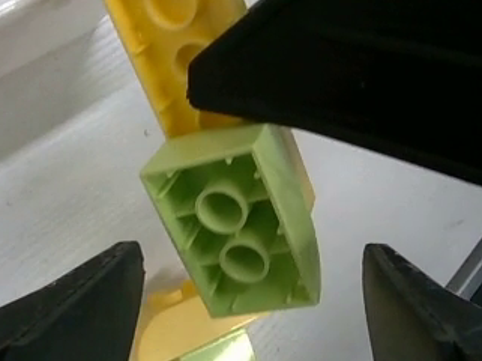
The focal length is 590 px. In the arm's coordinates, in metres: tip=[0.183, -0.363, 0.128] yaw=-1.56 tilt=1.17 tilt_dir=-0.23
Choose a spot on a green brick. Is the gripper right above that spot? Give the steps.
Green brick: pixel (224, 190)
Where the gripper would land: (260, 256)
Error right in the picture ≈ -0.014 m
Error up in the picture ≈ 0.014 m
Picture right, in the arm's axes = (cos(yaw), sin(yaw)) = (cos(-1.56), sin(-1.56)) = (0.011, -1.000)
Picture up, in the arm's axes = (-sin(yaw), cos(yaw)) = (1.000, 0.011)
Move = error right · picture right + error up · picture up = -0.014 · (0.011, -1.000) + 0.014 · (1.000, 0.011) = (0.014, 0.014) m
Goal = tip + move = (0.183, -0.363) + (0.014, 0.014) = (0.197, -0.349) m
Length of the move = √(0.014² + 0.014²) = 0.01980 m
Lined up (within 0.02 m)? 0.01980 < 0.02, so yes
